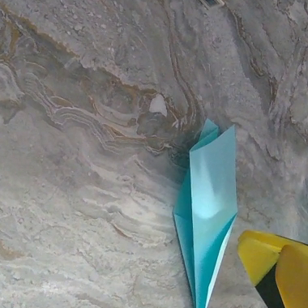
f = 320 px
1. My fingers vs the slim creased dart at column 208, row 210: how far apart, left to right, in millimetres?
right: 88 millimetres
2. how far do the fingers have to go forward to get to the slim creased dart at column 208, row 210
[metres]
about 0.175 metres
